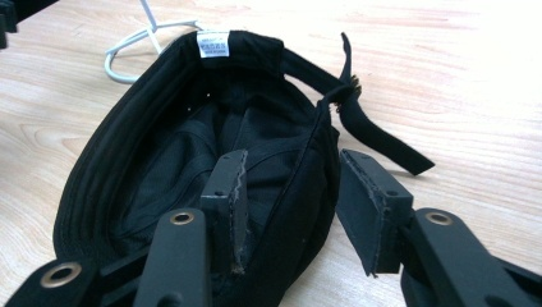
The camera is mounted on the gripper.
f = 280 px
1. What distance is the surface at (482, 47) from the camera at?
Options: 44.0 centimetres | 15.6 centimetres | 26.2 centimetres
26.2 centimetres
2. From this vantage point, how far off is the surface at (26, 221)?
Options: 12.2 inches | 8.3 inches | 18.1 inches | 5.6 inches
8.3 inches
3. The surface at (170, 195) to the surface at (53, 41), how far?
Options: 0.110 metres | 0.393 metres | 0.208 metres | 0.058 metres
0.393 metres
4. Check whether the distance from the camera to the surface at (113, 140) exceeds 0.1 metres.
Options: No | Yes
Yes
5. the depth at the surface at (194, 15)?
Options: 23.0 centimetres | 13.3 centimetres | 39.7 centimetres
39.7 centimetres
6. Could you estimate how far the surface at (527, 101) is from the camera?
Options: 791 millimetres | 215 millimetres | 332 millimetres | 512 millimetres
215 millimetres
